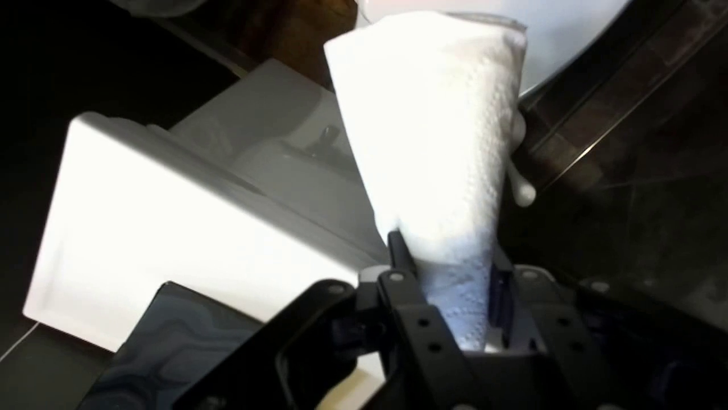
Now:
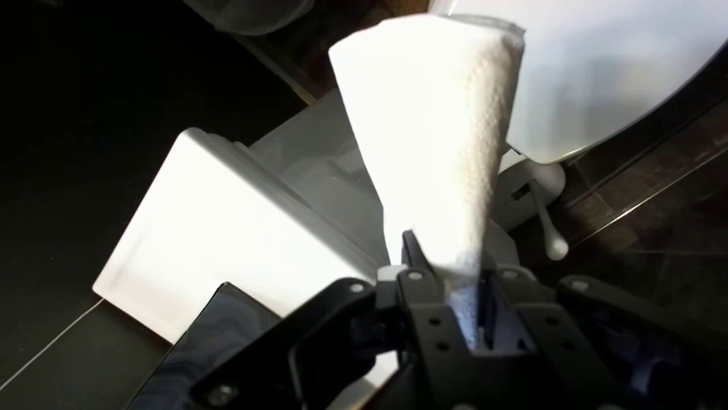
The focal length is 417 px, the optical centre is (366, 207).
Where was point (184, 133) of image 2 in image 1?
[79, 120]
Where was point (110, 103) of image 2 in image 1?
[21, 110]
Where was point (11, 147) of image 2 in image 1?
out of view
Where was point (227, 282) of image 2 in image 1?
[169, 281]
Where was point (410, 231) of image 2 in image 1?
moved
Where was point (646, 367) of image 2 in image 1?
on the gripper
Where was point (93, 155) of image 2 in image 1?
[7, 168]
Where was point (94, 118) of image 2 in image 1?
[4, 127]
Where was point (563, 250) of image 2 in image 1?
[531, 195]
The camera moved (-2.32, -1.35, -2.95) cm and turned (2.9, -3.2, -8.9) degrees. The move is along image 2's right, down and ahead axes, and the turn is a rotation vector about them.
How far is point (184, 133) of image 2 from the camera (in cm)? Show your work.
In image 1: (79, 120)
Lens distortion: small
With the camera's turn undone = (79, 120) rotated by (-2.9, 3.2, 8.9) degrees = (129, 105)
Shift in x = 129 - 184 = -55 px
Pixels from centre = 129 - 366 = -237 px
Depth = (focal length · move right - pixels from centre · move ahead) / shift = (417 · (-2.32) - (-237) · (-2.95)) / (-55) = (-967.44 - 699.15) / (-55) = -1666.59 / (-55) = 30.3 cm
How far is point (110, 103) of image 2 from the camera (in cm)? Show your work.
In image 1: (21, 110)
Lens distortion: small
With the camera's turn undone = (21, 110) rotated by (-2.9, 3.2, 8.9) degrees = (79, 88)
Shift in x = 79 - 110 = -31 px
Pixels from centre = 79 - 366 = -287 px
Depth = (focal length · move right - pixels from centre · move ahead) / shift = (417 · (-2.32) - (-287) · (-2.95)) / (-31) = (-967.44 - 846.65) / (-31) = -1814.09 / (-31) = 58.5 cm
